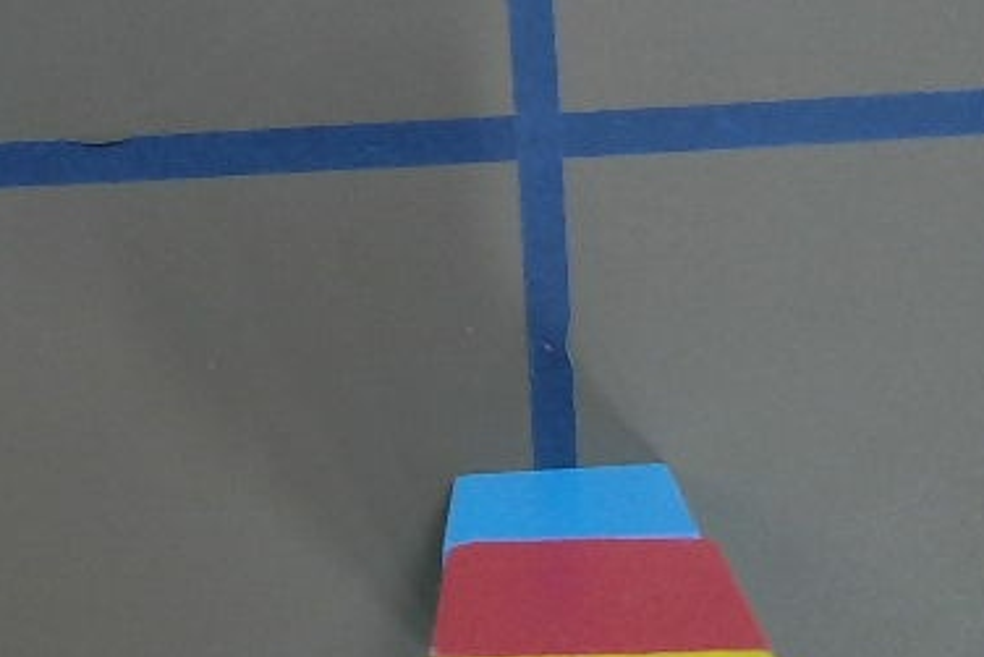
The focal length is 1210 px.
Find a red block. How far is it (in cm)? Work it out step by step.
Pixel: (629, 595)
Edge pixels: (442, 601), (740, 593)
Size in pixels = √((740 - 442)² + (601 - 593)²) = 298 px
Actual size ≈ 4.9 cm
Distance = focal length · actual size / size in pixels = 1210 · 4.9 / 298 = 19.9 cm
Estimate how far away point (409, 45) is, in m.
0.267
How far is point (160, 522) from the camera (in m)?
0.276
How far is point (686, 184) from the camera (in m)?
0.269
